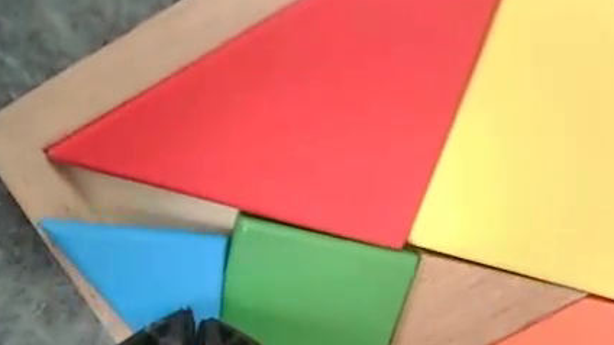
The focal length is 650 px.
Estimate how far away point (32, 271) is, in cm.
13.0
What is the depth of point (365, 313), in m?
0.124
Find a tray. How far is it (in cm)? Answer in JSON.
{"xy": [12, 141], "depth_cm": 11.3}
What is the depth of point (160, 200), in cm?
12.4
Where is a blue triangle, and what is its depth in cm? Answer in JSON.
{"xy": [145, 264], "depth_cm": 12.0}
